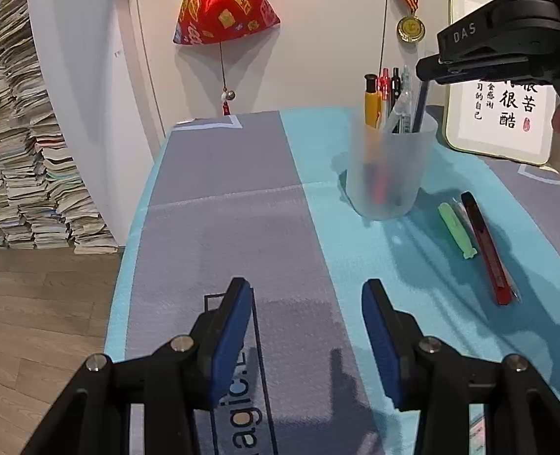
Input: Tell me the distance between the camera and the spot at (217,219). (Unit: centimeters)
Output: Roughly 28.8 cm.
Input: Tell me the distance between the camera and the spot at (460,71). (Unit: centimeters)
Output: Roughly 15.9 cm.
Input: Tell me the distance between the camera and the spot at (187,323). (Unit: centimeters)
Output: Roughly 21.5 cm.
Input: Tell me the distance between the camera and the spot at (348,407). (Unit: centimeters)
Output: Roughly 16.5 cm.
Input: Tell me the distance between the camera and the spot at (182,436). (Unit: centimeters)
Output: Roughly 5.0 cm.
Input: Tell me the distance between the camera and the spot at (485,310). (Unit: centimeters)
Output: Roughly 19.8 cm.
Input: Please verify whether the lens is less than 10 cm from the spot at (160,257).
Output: No.
